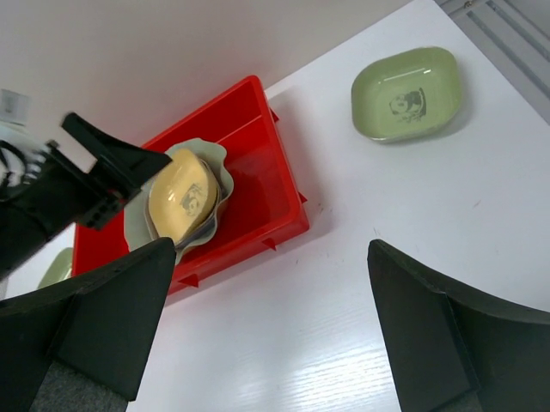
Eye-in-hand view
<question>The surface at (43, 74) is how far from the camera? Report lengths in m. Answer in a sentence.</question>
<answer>Measured from the camera, the surface at (43, 74) is 0.516m away.</answer>
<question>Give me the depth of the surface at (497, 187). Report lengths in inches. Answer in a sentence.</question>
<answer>Relative to the camera, the surface at (497, 187) sits at a depth of 15.5in.</answer>
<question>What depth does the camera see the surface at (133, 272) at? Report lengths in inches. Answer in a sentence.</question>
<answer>The surface at (133, 272) sits 4.3in from the camera.</answer>
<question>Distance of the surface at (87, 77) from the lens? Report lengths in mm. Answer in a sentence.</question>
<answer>Measured from the camera, the surface at (87, 77) is 539mm away.</answer>
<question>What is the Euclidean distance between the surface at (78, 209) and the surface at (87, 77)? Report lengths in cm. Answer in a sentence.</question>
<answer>The surface at (87, 77) lies at a distance from the surface at (78, 209) of about 31.2cm.</answer>
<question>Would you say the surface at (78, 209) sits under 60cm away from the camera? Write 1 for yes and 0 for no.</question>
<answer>1</answer>
